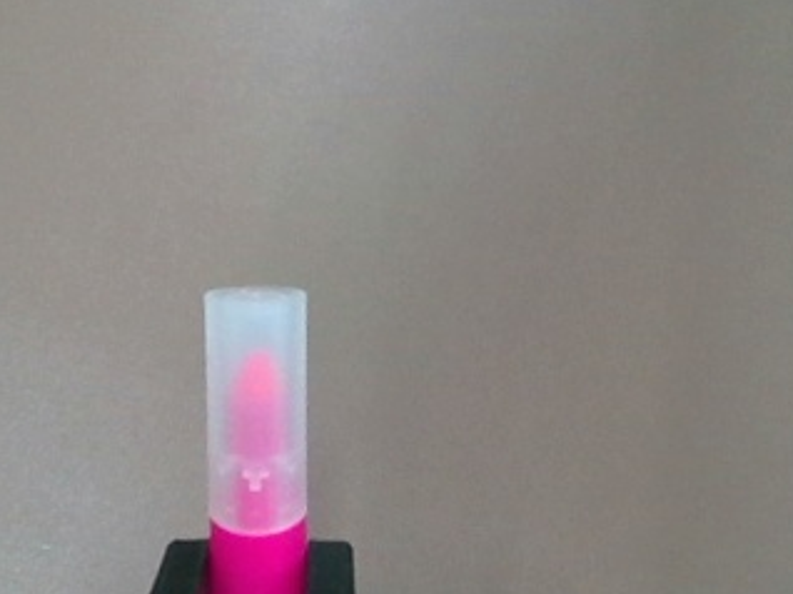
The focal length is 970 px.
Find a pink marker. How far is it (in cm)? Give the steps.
Location: (250, 323)
Opposite edges: (210, 555), (305, 554)
Size in pixels = √((305 - 210)² + (555 - 554)²) = 95 px
True size ≈ 1.4 cm
Depth = focal length × true size / size in pixels = 970 × 1.4 / 95 = 14.3 cm
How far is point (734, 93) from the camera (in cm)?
44.5
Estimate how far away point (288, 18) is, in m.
0.412
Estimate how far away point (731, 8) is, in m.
0.478
